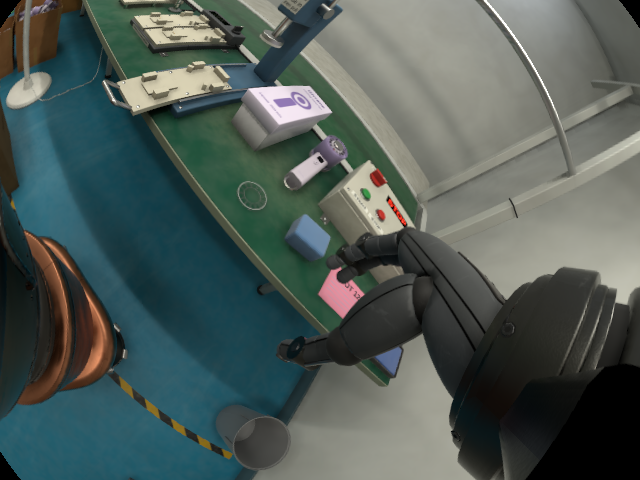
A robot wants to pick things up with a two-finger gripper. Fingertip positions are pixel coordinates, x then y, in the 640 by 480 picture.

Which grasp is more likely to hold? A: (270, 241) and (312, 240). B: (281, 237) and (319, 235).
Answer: B

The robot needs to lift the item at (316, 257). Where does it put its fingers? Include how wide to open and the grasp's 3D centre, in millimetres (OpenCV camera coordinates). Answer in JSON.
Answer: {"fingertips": [[283, 223], [321, 260]], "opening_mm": 85, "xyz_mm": [-27, 4, 360]}

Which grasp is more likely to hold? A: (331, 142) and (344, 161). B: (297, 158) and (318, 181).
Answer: B

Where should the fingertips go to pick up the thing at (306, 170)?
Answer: [[299, 158], [316, 180]]

